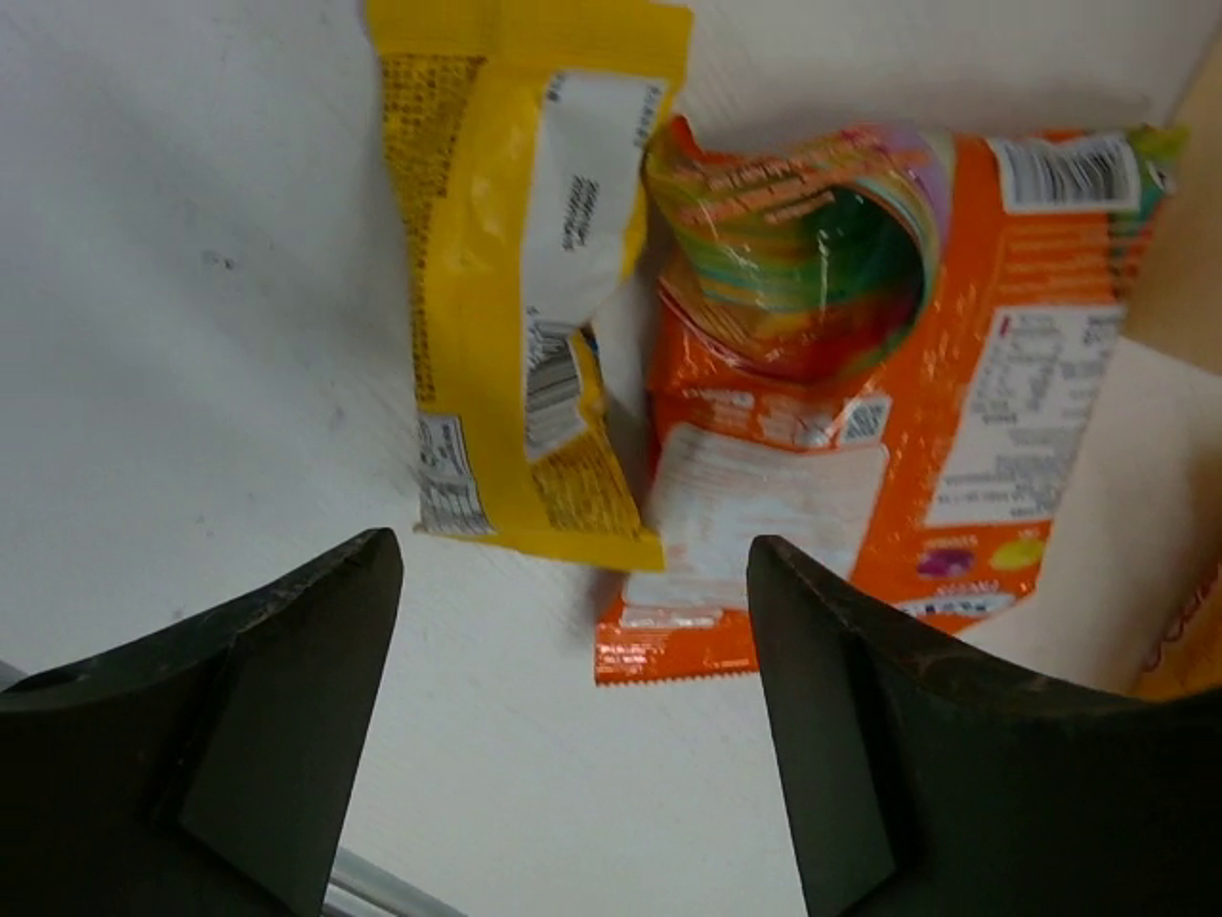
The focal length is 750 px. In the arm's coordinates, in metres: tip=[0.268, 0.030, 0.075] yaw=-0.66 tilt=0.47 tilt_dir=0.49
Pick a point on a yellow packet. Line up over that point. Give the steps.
Yellow packet: pixel (524, 106)
Spot straight below the gripper: (553, 498)
Error right in the picture ≈ -0.001 m
Error up in the picture ≈ 0.080 m
Picture right, in the arm's axes = (cos(yaw), sin(yaw)) = (cos(-0.66), sin(-0.66)) = (0.790, -0.613)
Picture up, in the arm's axes = (-sin(yaw), cos(yaw)) = (0.613, 0.790)
Move = error right * picture right + error up * picture up = -0.001 * (0.790, -0.613) + 0.080 * (0.613, 0.790) = (0.048, 0.064) m
Target = tip + move = (0.268, 0.030) + (0.048, 0.064) = (0.316, 0.094) m
Distance to move = sqrt(0.048^2 + 0.064^2) = 0.080 m
Lined up before moving (within 0.02 m)? 0.080 >= 0.02, so no
